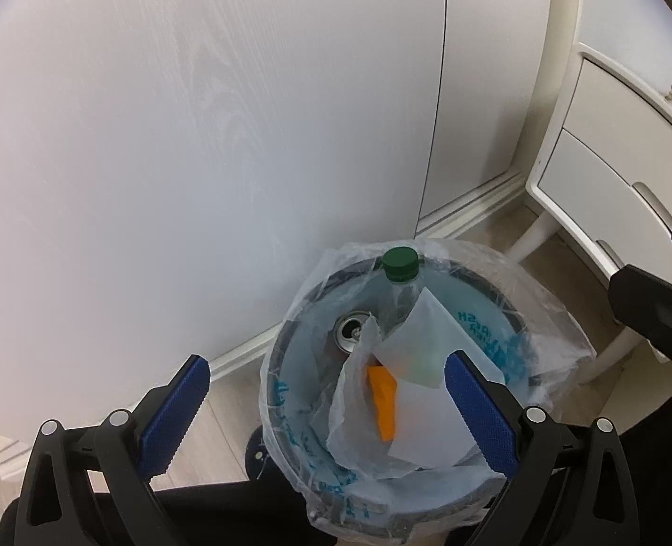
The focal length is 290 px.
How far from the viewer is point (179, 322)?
34.6 centimetres

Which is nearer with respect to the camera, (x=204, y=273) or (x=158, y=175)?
(x=158, y=175)

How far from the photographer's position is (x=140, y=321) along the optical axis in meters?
0.300

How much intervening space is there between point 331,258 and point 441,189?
1.041 ft

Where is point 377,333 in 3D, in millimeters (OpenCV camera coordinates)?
(39, 58, 272)

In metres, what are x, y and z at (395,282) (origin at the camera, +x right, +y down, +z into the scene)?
(0.051, 0.008, 0.250)

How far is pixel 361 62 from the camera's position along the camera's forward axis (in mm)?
213

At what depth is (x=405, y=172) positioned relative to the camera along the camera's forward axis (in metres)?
0.369

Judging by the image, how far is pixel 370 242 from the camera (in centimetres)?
45.0

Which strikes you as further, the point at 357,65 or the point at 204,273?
the point at 204,273

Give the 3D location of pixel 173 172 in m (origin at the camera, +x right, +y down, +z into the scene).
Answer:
(-0.134, -0.084, 0.204)

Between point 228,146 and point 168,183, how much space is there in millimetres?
60

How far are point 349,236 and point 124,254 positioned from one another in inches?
11.57

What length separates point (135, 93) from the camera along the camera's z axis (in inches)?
5.39

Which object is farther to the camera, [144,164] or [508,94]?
[508,94]

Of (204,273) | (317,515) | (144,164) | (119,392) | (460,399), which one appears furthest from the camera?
(119,392)

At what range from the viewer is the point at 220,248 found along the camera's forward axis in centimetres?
29.8

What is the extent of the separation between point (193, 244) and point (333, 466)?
0.822 feet

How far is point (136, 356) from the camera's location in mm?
342

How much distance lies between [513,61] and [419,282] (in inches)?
16.91

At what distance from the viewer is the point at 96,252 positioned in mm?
204

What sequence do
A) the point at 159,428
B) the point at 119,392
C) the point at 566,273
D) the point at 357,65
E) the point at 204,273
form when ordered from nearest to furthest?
the point at 159,428 < the point at 357,65 < the point at 204,273 < the point at 119,392 < the point at 566,273

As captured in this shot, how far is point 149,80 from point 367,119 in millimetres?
211
